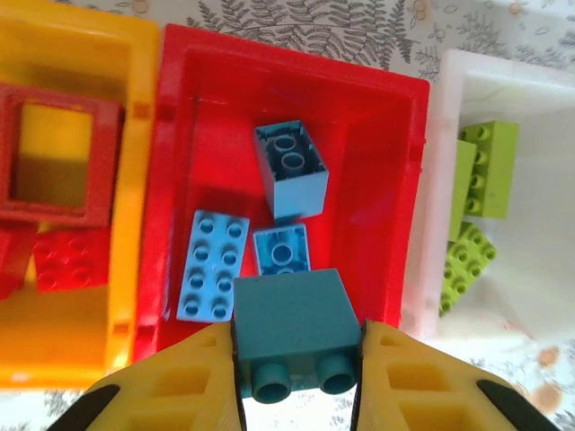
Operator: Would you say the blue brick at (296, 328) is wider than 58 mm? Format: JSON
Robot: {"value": false}
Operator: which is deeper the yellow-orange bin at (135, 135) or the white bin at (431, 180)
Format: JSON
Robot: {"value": "white bin"}
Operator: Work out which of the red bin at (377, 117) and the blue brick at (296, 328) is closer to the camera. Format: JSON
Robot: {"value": "blue brick"}
